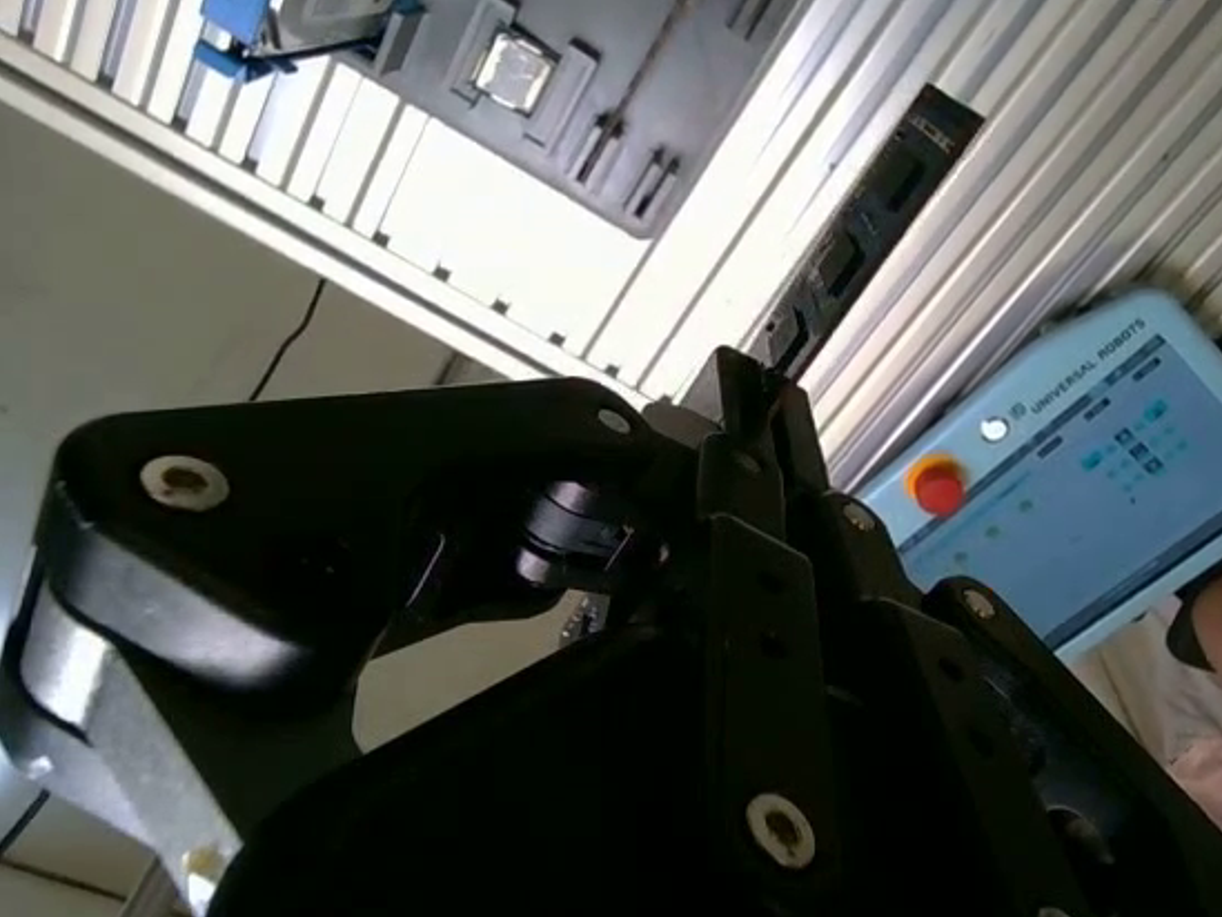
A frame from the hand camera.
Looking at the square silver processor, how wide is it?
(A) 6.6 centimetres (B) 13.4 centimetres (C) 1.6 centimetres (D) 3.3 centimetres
(D) 3.3 centimetres

